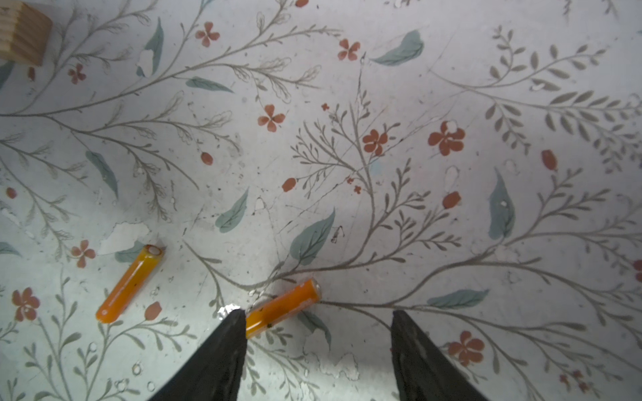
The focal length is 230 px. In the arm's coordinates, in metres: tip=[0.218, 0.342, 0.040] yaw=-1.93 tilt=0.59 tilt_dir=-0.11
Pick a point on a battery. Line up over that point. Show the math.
Battery: at (286, 305)
Where the gripper would land: (322, 304)
Error right in the image ≈ -0.017 m
Error up in the image ≈ 0.001 m
Image right, in the arm's axes = (cos(yaw), sin(yaw)) = (cos(-1.93), sin(-1.93)) = (-0.352, -0.936)
Image up, in the arm's axes = (-sin(yaw), cos(yaw)) = (0.936, -0.352)
Move = error right × image right + error up × image up = -0.017 × (-0.352, -0.936) + 0.001 × (0.936, -0.352) = (0.007, 0.016) m
Goal = tip + move = (0.218, 0.342) + (0.007, 0.016) = (0.225, 0.358) m
Distance to move = √(0.007² + 0.016²) = 0.017 m
Lined up before the move (within 0.02 m)? 0.017 < 0.02, so yes
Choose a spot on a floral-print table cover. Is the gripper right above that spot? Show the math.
Floral-print table cover: at (395, 149)
Where the gripper would land: (322, 304)
Error right in the image ≈ 0.038 m
Error up in the image ≈ 0.074 m
Image right, in the arm's axes = (cos(yaw), sin(yaw)) = (cos(-1.93), sin(-1.93)) = (-0.352, -0.936)
Image up, in the arm's axes = (-sin(yaw), cos(yaw)) = (0.936, -0.352)
Move = error right × image right + error up × image up = 0.038 × (-0.352, -0.936) + 0.074 × (0.936, -0.352) = (0.056, -0.062) m
Goal = tip + move = (0.218, 0.342) + (0.056, -0.062) = (0.274, 0.280) m
Distance to move = √(0.056² + (-0.062)²) = 0.084 m
Lined up (within 0.02 m)? 0.084 ≥ 0.02, so no
